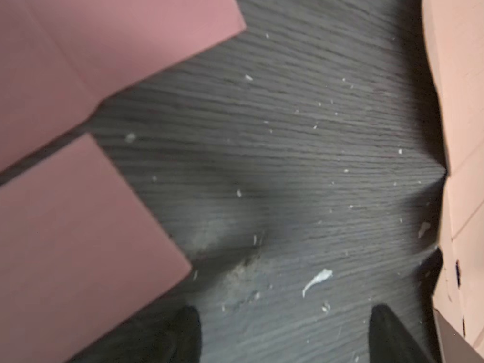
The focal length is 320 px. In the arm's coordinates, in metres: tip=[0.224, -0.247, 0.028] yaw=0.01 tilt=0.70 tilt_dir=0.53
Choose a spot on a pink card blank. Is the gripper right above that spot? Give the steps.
Pink card blank: at (9, 18)
Going straight down, the gripper lands at: (246, 296)
Offset right in the picture ≈ -0.054 m
Offset up in the picture ≈ 0.078 m
Picture right, in the arm's axes = (cos(yaw), sin(yaw)) = (cos(0.01), sin(0.01)) = (1.000, 0.010)
Picture up, in the arm's axes = (-sin(yaw), cos(yaw)) = (-0.010, 1.000)
Move = offset right × picture right + offset up × picture up = -0.054 × (1.000, 0.010) + 0.078 × (-0.010, 1.000) = (-0.055, 0.077) m
Target = tip + move = (0.224, -0.247) + (-0.055, 0.077) = (0.169, -0.170) m
Length of the move = √((-0.055)² + 0.077²) = 0.095 m
Lined up (within 0.02 m)? 0.095 ≥ 0.02, so no
